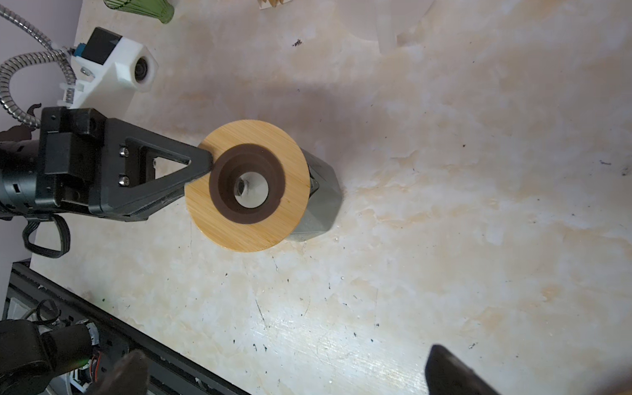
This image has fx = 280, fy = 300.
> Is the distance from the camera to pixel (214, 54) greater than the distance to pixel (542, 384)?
Yes.
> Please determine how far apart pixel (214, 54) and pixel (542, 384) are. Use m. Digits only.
0.504
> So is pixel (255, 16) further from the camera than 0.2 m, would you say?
Yes.
